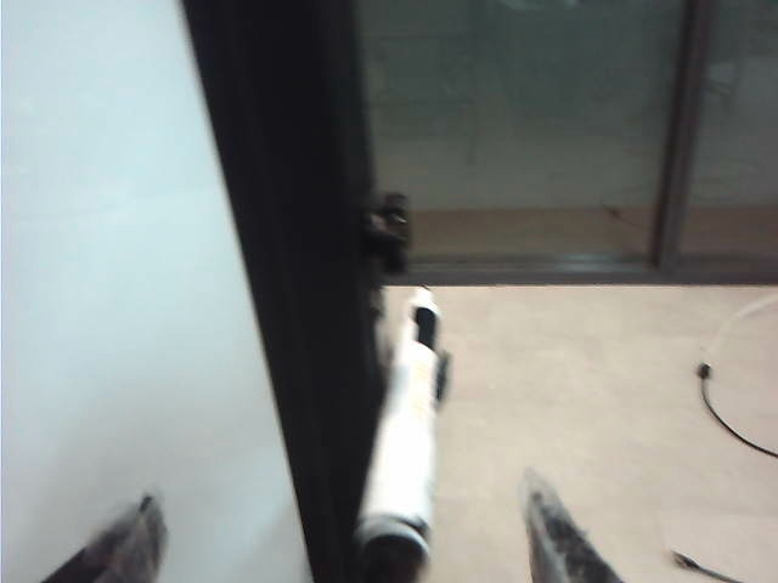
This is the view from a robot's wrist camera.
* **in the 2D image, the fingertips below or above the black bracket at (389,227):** below
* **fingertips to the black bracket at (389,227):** right: 6 millimeters, up: 21 millimeters, forward: 67 millimeters
